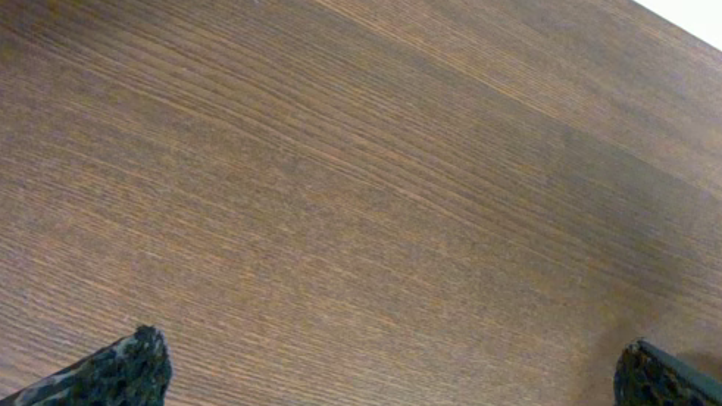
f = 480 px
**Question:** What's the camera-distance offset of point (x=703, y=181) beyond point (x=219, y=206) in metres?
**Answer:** Roughly 0.094 meters farther from the camera.

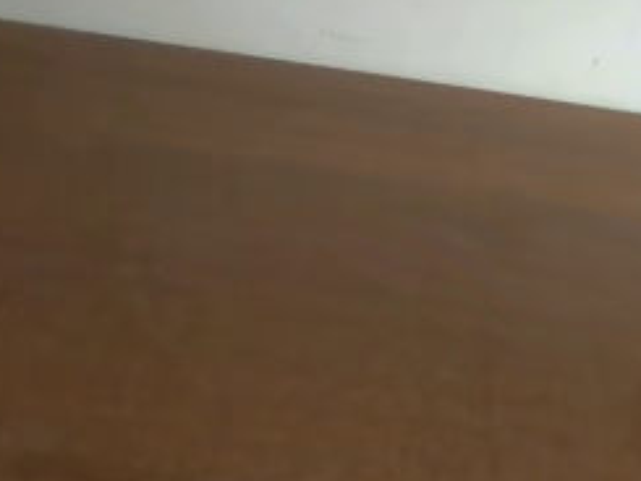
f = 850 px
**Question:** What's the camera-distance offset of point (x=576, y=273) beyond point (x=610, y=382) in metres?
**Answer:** Roughly 0.065 meters farther from the camera.

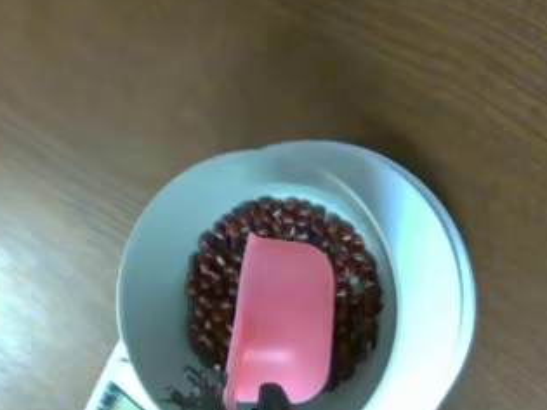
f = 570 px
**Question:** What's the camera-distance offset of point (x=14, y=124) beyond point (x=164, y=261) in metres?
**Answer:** Roughly 0.129 meters farther from the camera.

